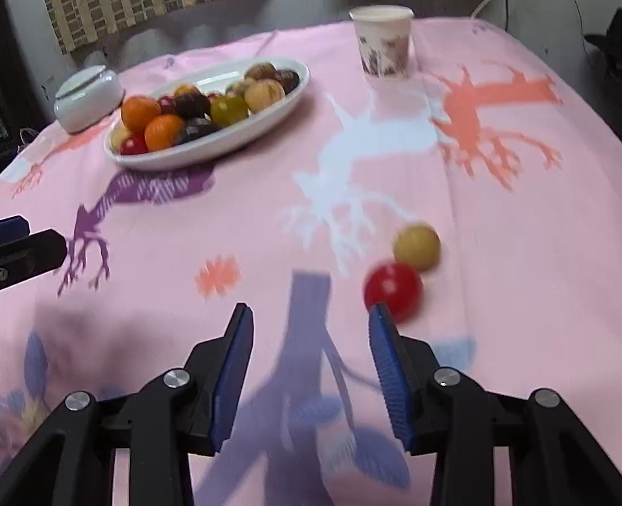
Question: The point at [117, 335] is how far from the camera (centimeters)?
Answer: roughly 20.0 cm

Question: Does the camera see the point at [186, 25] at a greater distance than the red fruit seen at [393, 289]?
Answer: yes

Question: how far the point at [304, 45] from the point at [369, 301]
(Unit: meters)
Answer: roughly 0.480 m

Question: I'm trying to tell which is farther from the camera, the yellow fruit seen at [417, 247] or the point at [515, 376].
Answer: the yellow fruit seen at [417, 247]

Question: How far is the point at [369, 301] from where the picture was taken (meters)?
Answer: roughly 0.173 m

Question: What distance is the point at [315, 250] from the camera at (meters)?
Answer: roughly 0.219 m

